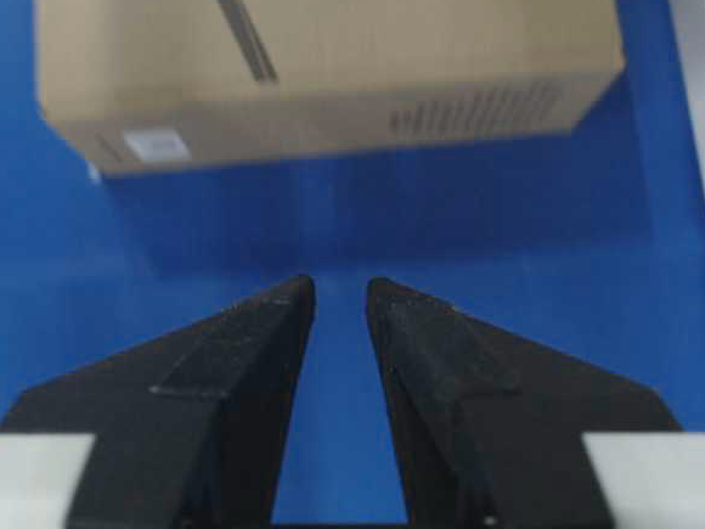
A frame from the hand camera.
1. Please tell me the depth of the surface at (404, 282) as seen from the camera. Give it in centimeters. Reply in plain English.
Estimated at 33.6 cm.
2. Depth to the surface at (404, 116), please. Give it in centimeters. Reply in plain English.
31.2 cm or so.
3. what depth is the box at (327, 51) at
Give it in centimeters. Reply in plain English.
Somewhere near 28.3 cm.
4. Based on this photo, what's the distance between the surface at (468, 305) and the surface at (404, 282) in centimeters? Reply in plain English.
My estimate is 2.9 cm.
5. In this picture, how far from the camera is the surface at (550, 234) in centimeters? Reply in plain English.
Depth: 34.0 cm.
